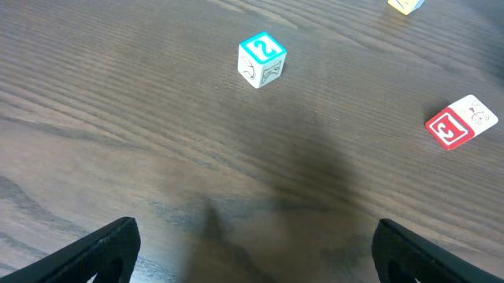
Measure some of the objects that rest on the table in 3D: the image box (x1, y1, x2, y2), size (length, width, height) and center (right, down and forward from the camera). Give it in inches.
white blue block: [238, 31, 287, 88]; [1.3, 1.3, 1.2]; [0.3, -2.6, 8.7] in

